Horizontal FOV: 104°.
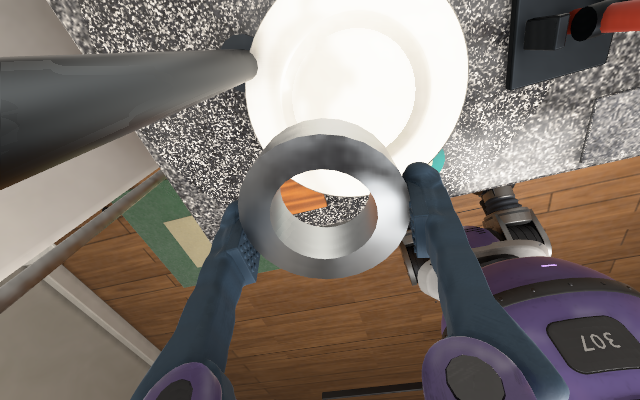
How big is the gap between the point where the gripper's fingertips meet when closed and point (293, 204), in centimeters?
26.4

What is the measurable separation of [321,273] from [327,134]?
0.072 metres

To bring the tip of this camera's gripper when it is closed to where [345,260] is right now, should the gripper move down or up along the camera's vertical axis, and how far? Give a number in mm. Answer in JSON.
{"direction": "down", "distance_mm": 26}

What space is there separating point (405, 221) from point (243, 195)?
0.234ft

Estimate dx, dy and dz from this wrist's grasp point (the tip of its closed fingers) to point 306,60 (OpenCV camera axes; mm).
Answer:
(-20, -165, 156)

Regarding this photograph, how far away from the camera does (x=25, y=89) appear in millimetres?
68

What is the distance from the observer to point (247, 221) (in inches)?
4.50

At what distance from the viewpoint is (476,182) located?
374mm

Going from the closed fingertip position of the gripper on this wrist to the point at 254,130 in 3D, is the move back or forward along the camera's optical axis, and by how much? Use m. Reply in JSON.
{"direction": "forward", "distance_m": 0.186}

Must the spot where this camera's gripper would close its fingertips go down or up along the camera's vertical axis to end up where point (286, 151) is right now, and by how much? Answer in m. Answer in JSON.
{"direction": "up", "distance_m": 0.022}

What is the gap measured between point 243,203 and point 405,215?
0.232 ft

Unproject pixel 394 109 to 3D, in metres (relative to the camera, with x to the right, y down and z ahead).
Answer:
(0.094, -0.114, 0.318)

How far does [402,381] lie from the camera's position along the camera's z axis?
8.380ft

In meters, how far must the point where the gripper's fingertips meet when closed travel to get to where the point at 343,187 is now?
0.230

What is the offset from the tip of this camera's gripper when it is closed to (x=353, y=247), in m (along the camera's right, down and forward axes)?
(0.012, 0.020, -0.012)

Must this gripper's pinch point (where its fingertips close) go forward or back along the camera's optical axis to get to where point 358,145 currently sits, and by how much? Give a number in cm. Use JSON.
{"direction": "back", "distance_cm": 4.1}

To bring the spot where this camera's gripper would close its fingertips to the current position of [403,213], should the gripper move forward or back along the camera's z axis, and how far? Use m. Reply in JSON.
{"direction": "back", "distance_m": 0.027}

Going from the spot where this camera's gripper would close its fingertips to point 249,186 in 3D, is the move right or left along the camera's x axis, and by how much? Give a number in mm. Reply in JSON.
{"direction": "left", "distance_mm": 34}

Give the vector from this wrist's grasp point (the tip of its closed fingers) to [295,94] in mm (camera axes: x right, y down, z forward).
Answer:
(-35, -134, 176)

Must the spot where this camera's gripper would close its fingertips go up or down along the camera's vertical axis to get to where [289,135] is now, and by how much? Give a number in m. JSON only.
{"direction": "up", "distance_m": 0.029}
